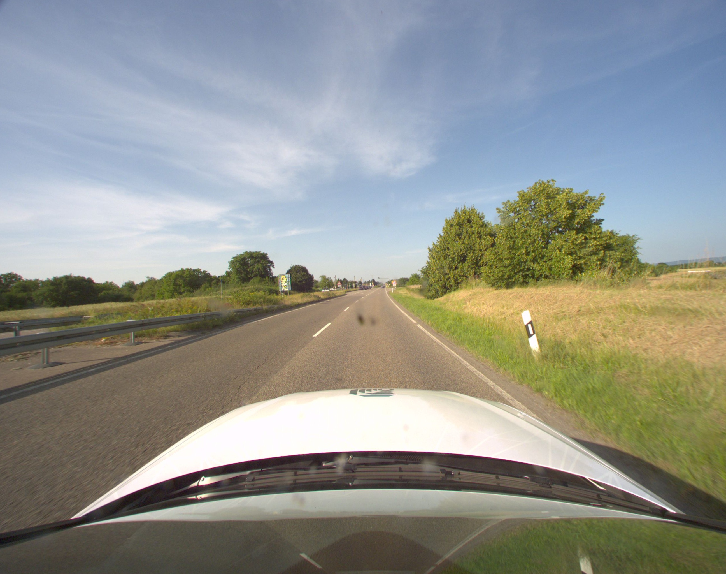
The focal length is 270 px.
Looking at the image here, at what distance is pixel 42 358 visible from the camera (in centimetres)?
613

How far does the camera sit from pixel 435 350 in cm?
627

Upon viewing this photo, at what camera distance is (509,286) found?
580 inches

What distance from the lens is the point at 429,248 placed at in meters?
28.4

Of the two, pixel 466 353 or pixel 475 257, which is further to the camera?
pixel 475 257

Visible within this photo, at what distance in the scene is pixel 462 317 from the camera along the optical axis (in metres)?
10.6

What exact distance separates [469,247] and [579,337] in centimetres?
2129

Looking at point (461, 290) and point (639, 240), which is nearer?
point (461, 290)

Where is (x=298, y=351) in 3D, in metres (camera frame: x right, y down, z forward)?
(-1.62, 1.53, 6.32)

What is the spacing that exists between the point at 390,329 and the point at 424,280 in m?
19.9

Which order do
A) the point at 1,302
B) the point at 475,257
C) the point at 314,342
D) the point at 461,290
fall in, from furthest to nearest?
the point at 1,302 → the point at 475,257 → the point at 461,290 → the point at 314,342

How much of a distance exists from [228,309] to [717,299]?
14942 millimetres

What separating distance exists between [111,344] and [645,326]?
40.4ft

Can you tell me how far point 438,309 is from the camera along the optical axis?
1444 centimetres

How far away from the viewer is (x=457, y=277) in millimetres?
24021

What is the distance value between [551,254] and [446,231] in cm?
1694

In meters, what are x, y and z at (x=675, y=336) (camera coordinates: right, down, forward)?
(4.80, 0.78, 4.25)

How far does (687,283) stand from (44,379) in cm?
1357

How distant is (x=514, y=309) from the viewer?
375 inches

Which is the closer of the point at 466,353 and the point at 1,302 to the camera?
the point at 466,353

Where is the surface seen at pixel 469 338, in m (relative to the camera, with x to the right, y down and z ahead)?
(2.50, 1.30, 6.67)

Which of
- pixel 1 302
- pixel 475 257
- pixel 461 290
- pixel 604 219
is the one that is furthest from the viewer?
pixel 1 302

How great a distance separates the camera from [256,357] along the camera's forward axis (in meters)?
5.90
